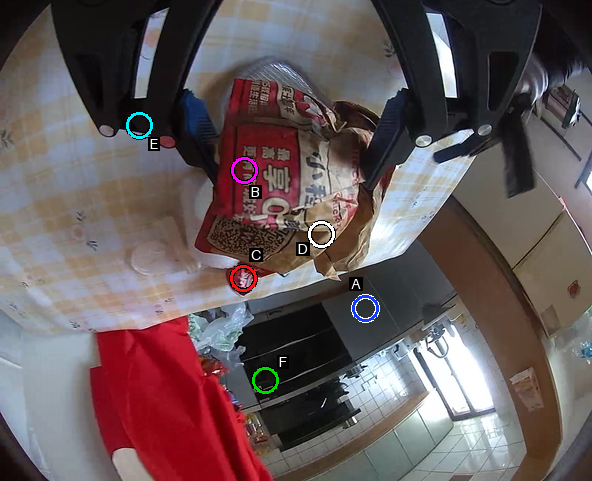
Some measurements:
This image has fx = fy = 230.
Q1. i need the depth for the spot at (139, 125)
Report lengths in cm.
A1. 6 centimetres

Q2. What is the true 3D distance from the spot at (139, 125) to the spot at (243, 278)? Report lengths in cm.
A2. 30 centimetres

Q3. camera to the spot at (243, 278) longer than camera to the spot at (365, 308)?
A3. no

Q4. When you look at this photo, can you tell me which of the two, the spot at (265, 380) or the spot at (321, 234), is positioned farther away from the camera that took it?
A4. the spot at (265, 380)

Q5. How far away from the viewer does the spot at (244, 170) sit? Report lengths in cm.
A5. 9 centimetres

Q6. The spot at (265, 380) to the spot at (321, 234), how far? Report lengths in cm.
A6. 182 centimetres

